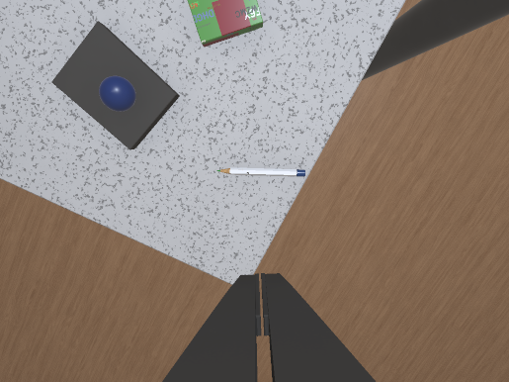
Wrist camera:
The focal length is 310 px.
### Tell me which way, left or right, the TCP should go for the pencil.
right

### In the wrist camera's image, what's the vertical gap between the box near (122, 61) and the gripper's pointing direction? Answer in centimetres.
up 14.4cm

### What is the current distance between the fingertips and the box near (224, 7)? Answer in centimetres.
35.5cm

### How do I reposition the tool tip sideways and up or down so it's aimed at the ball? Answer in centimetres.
left 15.5cm, up 10.4cm

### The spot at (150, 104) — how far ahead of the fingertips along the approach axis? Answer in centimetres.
28.9cm

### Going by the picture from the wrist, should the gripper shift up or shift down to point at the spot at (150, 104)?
up

